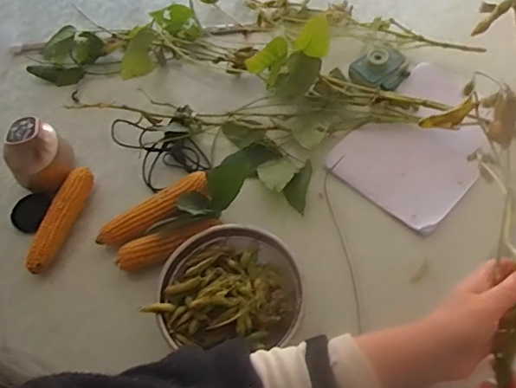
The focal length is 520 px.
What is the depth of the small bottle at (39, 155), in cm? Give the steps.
Edge pixels: (9, 127), (63, 182)
Real size ≈ 12.7 cm
Size in pixels = √((63 - 9)² + (182 - 127)²) = 77 px
Depth = focal length × real size / size in pixels = 520 × 12.7 / 77 = 85.8 cm
